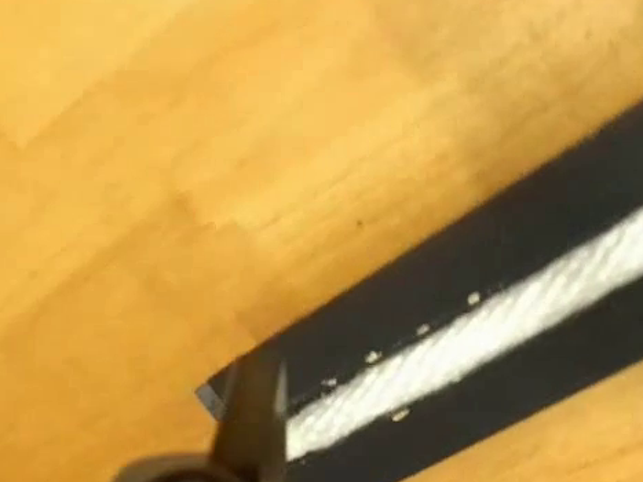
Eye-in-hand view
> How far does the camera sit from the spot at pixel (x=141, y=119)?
about 0.421 metres
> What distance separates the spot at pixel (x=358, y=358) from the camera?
about 0.346 metres
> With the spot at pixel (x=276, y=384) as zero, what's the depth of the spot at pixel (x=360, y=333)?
about 0.197 metres
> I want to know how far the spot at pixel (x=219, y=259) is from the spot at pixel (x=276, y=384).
about 0.282 metres
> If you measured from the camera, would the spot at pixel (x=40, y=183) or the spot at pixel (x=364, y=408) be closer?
the spot at pixel (x=364, y=408)
